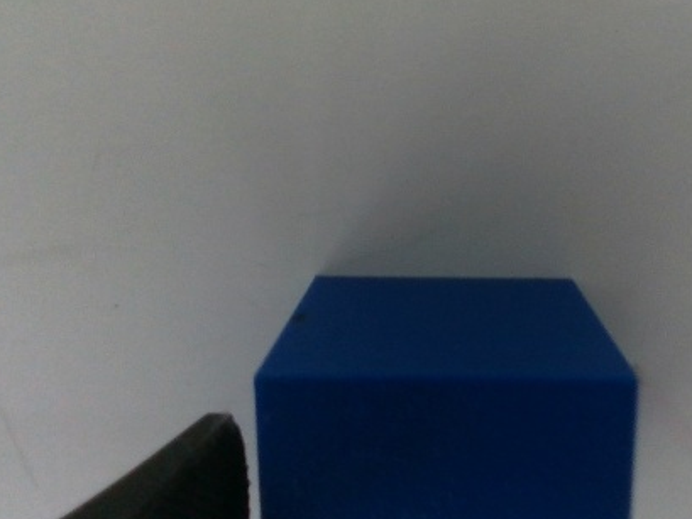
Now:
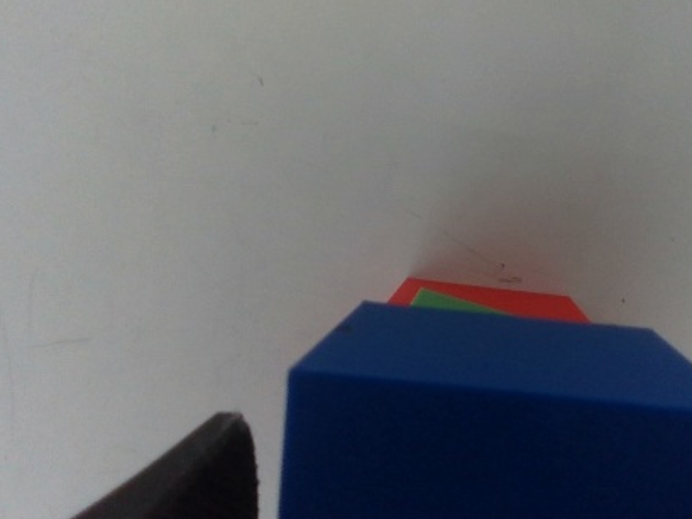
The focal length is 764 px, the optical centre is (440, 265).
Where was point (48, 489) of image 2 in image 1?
out of view
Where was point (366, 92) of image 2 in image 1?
out of view
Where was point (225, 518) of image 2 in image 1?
on the gripper
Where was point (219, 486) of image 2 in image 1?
on the gripper
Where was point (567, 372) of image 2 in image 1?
on the gripper
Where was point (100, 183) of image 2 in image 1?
out of view
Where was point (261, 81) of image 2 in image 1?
out of view
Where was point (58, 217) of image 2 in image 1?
out of view
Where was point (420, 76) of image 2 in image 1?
out of view
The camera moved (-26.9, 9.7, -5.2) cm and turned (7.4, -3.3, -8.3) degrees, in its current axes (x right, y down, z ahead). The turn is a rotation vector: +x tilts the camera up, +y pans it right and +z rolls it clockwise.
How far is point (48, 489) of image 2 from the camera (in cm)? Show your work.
Match in image 1: out of view, so can't triangulate
Depth: about 22.1 cm
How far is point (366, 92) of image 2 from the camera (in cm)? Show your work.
Match in image 1: out of view, so can't triangulate
Depth: about 21.9 cm
